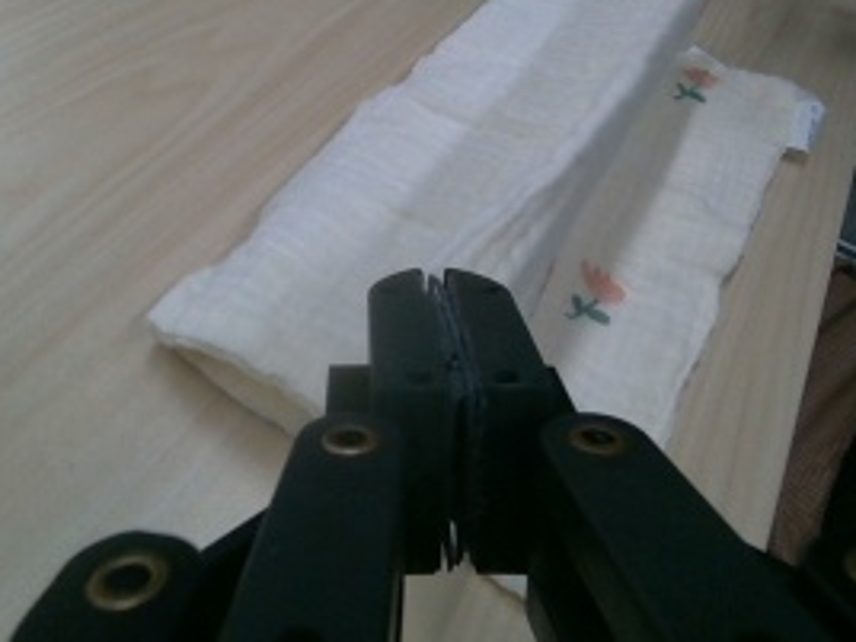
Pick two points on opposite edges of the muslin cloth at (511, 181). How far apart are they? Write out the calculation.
Real size: about 14.8 cm
Endpoints: (408, 76), (690, 363)
Size in pixels = sqrt((690 - 408)^2 + (363 - 76)^2) = 402 px
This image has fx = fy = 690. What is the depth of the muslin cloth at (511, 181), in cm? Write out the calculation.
Depth = focal length * real size / size in pixels = 690 * 14.8 / 402 = 25.4 cm
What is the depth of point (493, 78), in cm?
28.2
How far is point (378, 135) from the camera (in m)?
0.248
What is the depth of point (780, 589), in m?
0.052
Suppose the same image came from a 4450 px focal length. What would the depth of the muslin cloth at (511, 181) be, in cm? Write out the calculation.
Depth = focal length * real size / size in pixels = 4450 * 14.8 / 402 = 163.8 cm
